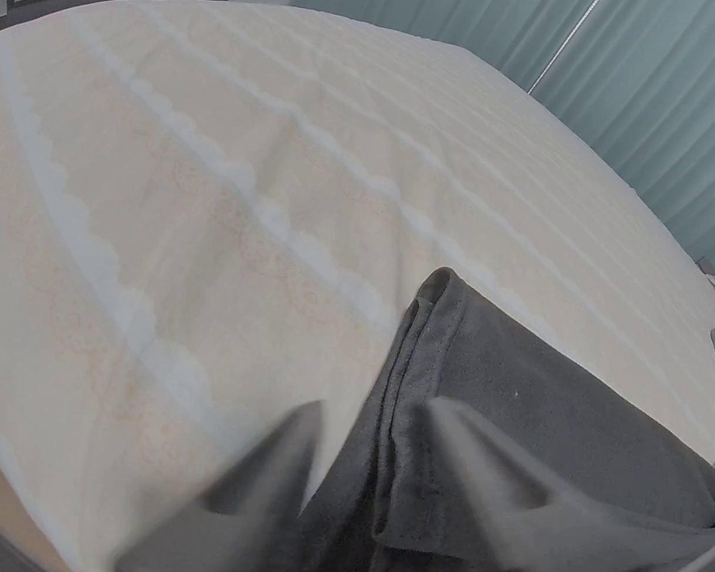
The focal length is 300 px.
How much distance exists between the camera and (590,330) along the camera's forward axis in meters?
0.21

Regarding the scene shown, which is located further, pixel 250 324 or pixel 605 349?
pixel 605 349

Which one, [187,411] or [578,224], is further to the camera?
[578,224]

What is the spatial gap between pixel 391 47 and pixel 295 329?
1.857ft

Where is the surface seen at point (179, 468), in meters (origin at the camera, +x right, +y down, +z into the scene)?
(-0.057, 0.058, 0.081)

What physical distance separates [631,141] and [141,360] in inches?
69.18

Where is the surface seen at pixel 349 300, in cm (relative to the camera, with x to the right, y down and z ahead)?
(-0.4, 0.7, 13.9)

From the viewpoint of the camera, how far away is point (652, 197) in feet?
3.46

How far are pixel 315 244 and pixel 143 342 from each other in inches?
3.40

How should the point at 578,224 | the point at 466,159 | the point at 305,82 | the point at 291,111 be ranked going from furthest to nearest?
1. the point at 578,224
2. the point at 466,159
3. the point at 305,82
4. the point at 291,111

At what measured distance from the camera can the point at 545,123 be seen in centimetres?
66.3

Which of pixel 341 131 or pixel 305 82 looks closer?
pixel 341 131

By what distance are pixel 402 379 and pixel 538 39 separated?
5.450ft

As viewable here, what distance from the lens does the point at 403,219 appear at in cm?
18.3

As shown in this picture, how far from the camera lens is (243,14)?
0.29 metres

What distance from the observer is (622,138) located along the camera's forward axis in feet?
3.28

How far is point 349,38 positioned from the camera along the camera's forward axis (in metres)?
0.38

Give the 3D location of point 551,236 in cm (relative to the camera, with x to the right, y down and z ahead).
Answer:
(19.2, -4.6, 26.2)

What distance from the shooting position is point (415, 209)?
0.636 ft

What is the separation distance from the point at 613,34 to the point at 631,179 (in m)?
0.70

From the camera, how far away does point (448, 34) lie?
1201 mm

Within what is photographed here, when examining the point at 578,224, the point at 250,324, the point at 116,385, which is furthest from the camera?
the point at 578,224

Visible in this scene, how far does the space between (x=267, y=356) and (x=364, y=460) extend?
0.05 meters
